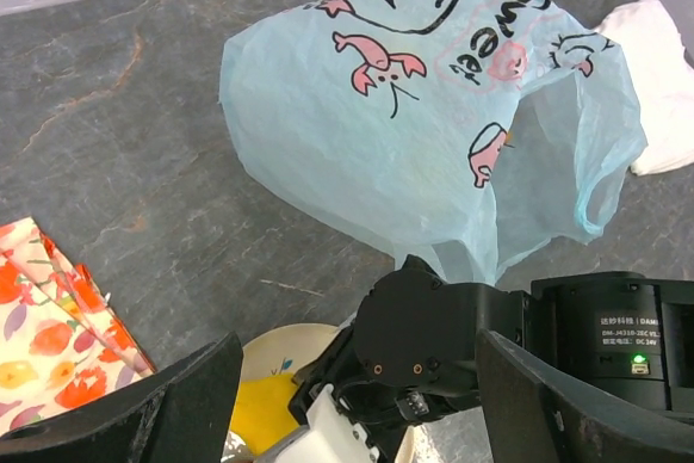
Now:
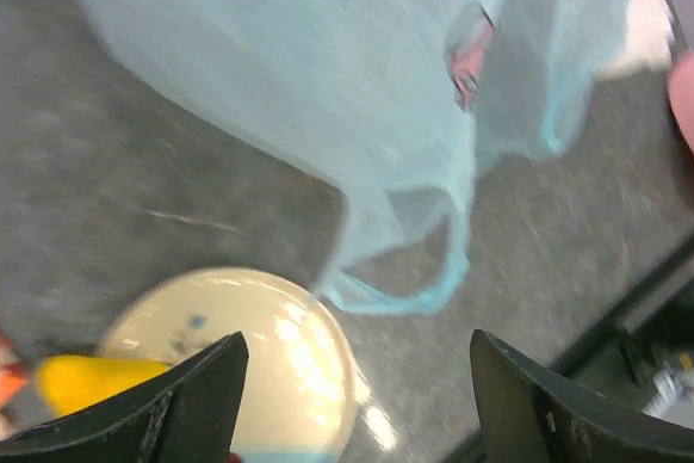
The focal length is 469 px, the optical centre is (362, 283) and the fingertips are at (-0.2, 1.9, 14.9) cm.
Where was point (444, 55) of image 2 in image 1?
[465, 158]
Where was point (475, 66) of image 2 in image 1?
[489, 158]
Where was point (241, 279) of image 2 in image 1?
[322, 332]
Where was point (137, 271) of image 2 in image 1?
[246, 322]
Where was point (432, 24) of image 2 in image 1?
[455, 133]
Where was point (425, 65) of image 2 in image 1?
[449, 159]
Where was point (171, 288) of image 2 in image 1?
[268, 336]
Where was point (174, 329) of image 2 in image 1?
[268, 368]
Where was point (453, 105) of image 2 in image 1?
[469, 184]
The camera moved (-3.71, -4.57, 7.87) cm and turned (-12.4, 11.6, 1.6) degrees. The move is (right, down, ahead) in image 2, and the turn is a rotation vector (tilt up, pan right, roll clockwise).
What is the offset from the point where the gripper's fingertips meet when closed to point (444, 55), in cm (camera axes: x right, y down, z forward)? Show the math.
Match in image 1: (465, 158)
Lens distortion: small
Corrected for the turn = (465, 158) rotated by (12.4, -11.6, -1.6) degrees = (367, 43)
Parallax in x = 367 - 444 = -77 px
Pixels from centre = 367 - 362 = 5 px
Depth = (focal length * move right - pixels from centre * move ahead) / parallax = (469 * (-3.71) - 5 * 7.87) / (-77) = (-1739.99 - 39.35) / (-77) = -1779.34 / (-77) = 23.1 cm
Right of the camera = (x - centre x) * depth / focal length = (444 - 362) * 23.1 / 469 = 4.0 cm
Down from the camera = (y - centre y) * depth / focal length = (55 - 283) * 23.1 / 469 = -11.2 cm
Offset = (right, down, depth) - fingertips = (4.0, -11.2, 23.1) - (-0.2, 1.9, 14.9) = (4.2, -13.1, 8.2) cm
Would the fingertips close on that exact spot? no
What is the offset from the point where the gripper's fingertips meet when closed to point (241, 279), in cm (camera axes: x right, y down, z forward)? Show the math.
Match in image 1: (322, 332)
Lens distortion: small
Corrected for the turn = (322, 332) rotated by (12.4, -11.6, -1.6) degrees = (223, 232)
Parallax in y = 232 - 279 = -47 px
Pixels from centre = 232 - 283 = -51 px
Depth = (focal length * move down - pixels from centre * move ahead) / parallax = (469 * (-4.57) - (-51) * 7.87) / (-47) = (-2143.33 - (-401.37)) / (-47) = -1741.96 / (-47) = 37.1 cm
Right of the camera = (x - centre x) * depth / focal length = (241 - 362) * 37.1 / 469 = -9.6 cm
Down from the camera = (y - centre y) * depth / focal length = (279 - 283) * 37.1 / 469 = -0.3 cm
Offset = (right, down, depth) - fingertips = (-9.6, -0.3, 37.1) - (-0.2, 1.9, 14.9) = (-9.4, -2.2, 22.2) cm
Would the fingertips close on that exact spot? no
